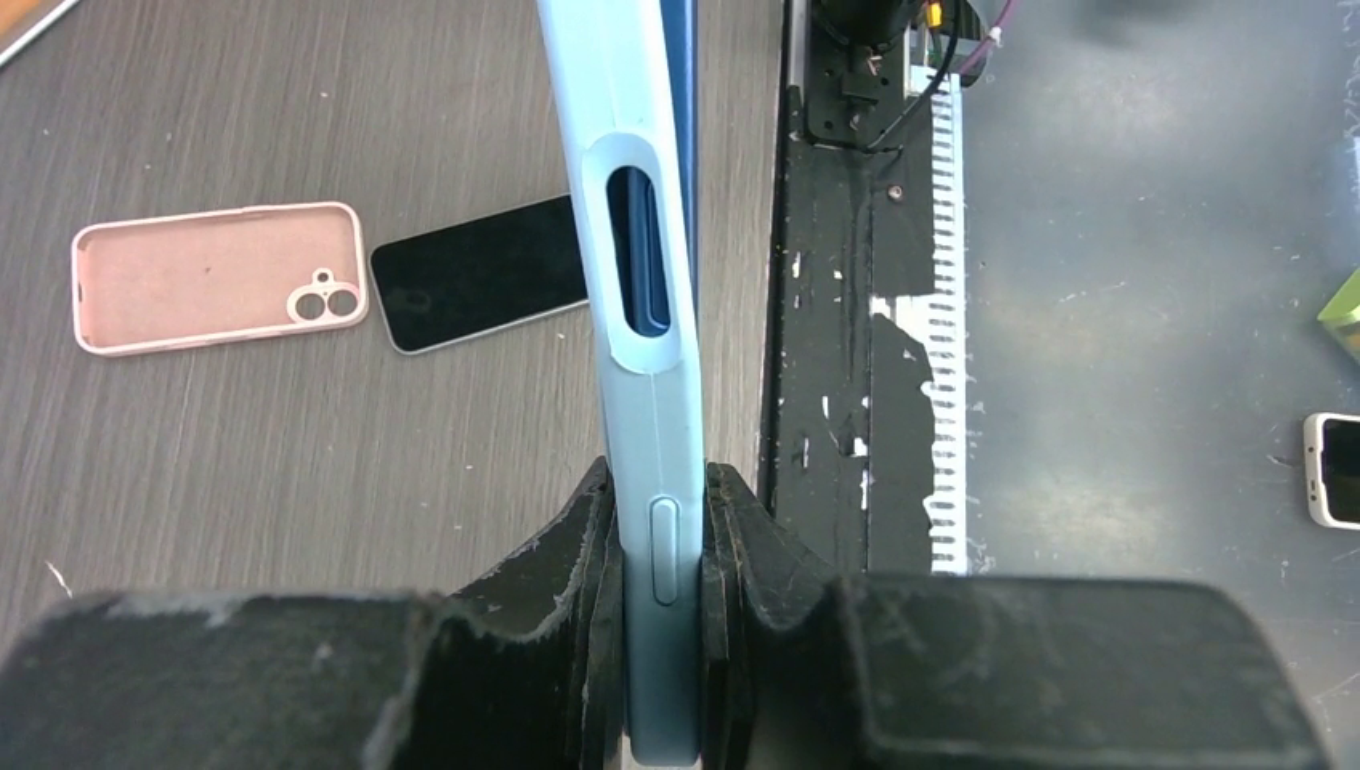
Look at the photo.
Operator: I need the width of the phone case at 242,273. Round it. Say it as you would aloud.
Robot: Eight centimetres
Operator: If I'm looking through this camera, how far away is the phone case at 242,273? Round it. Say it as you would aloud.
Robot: Forty centimetres
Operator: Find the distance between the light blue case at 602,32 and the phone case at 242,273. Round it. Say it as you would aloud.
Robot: Forty-two centimetres
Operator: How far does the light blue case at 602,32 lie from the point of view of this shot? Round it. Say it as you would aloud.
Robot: Seven centimetres
